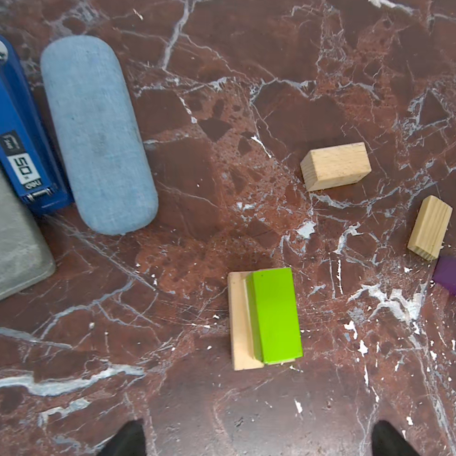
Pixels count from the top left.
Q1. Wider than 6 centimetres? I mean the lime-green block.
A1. nope

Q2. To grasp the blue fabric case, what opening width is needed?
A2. 6.0 centimetres

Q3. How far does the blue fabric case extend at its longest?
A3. 15.8 centimetres

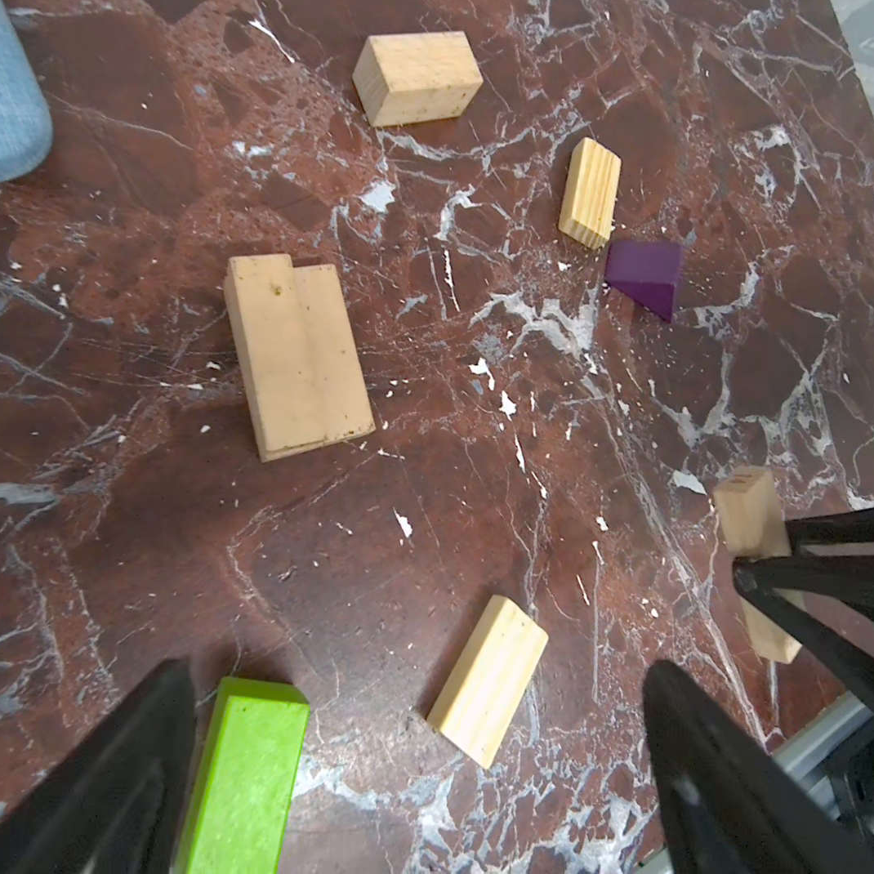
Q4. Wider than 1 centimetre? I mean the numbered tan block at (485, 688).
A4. yep

